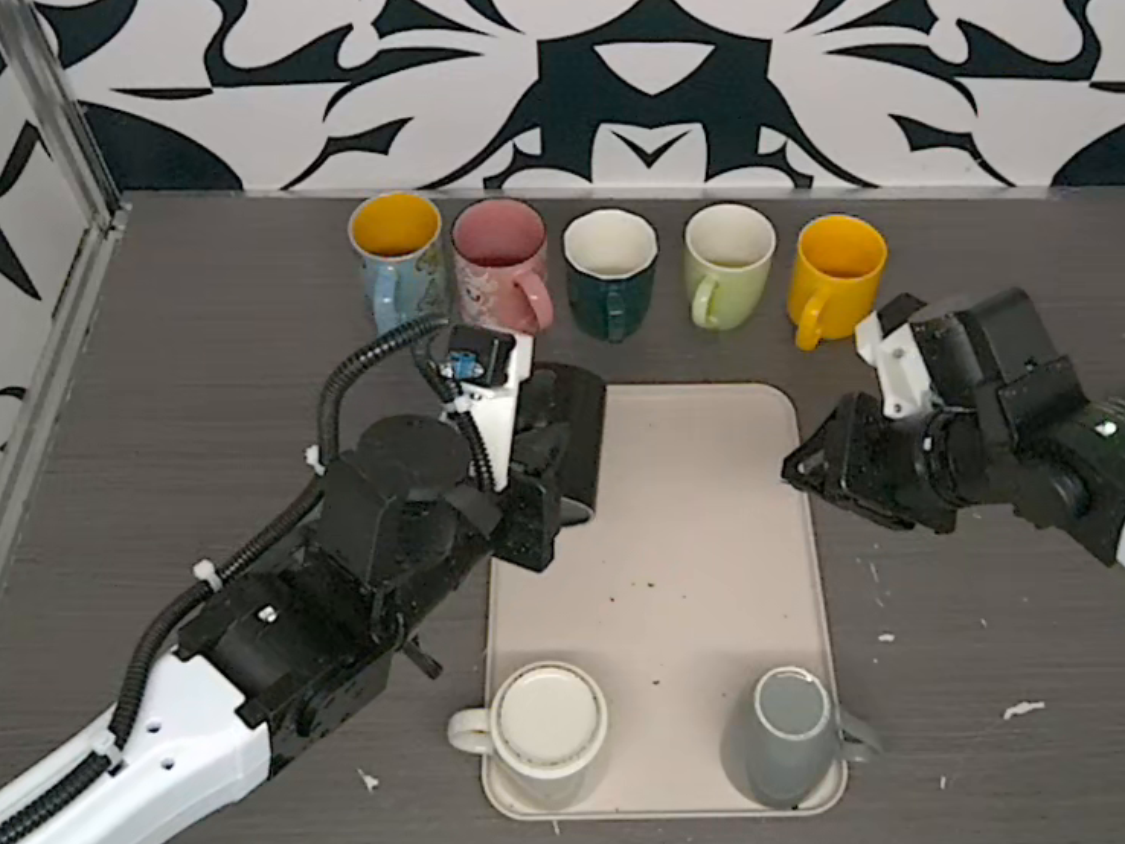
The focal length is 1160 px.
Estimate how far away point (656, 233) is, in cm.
105.6
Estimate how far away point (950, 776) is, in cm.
85.4
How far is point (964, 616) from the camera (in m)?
0.943
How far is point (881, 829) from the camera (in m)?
0.832
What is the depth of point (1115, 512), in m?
0.546
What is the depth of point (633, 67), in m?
1.164
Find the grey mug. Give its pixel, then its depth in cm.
(798, 733), 77.6 cm
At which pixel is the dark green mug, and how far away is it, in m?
(608, 256), 1.089 m
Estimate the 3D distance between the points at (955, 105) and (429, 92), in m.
0.543
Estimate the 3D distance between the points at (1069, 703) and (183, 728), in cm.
67.5
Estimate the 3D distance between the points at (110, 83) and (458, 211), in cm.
39.3
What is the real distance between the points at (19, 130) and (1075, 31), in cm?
104.5
